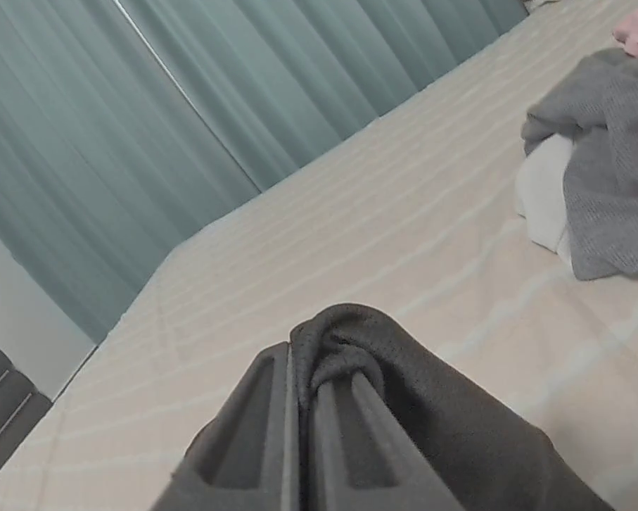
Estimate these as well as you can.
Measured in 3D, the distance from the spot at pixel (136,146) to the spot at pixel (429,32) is 136.4 cm.
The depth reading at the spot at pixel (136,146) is 149.3 cm.
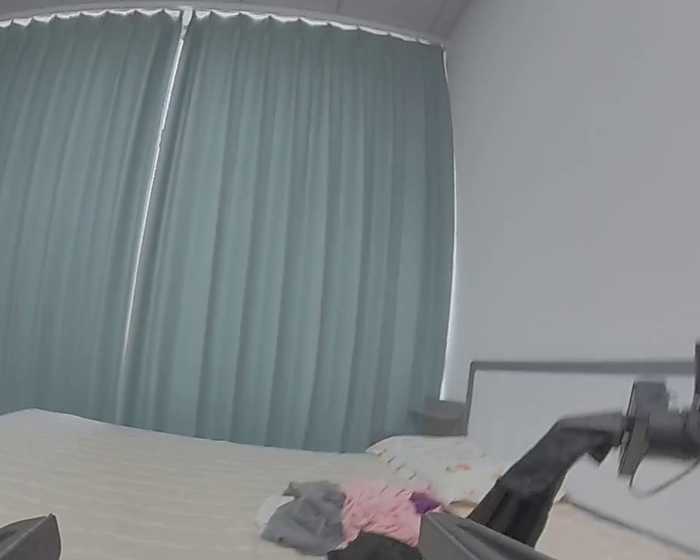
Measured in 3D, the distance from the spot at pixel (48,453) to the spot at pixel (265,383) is 116.0 cm.
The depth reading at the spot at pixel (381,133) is 232.7 cm.
